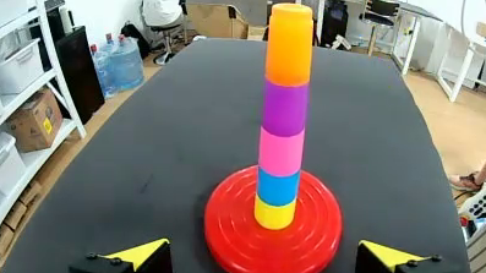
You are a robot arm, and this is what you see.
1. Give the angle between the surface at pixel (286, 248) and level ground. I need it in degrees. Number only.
3
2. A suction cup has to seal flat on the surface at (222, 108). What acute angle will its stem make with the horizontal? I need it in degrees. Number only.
90
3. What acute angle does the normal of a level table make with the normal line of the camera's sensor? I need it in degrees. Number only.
50
